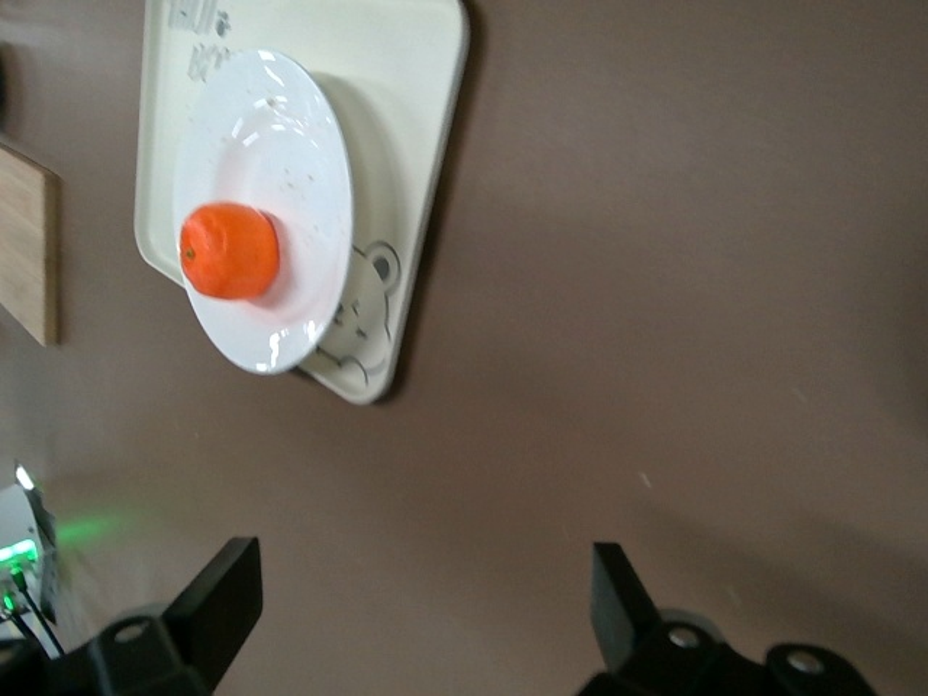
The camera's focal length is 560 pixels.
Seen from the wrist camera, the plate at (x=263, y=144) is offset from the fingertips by 0.139 m to the left.
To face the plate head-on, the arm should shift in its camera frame up.
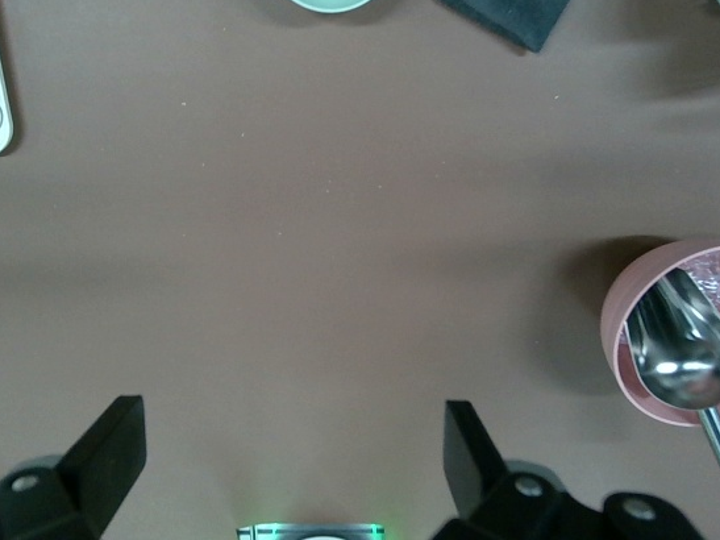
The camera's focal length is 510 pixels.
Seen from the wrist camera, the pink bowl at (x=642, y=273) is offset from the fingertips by 0.314 m to the right.
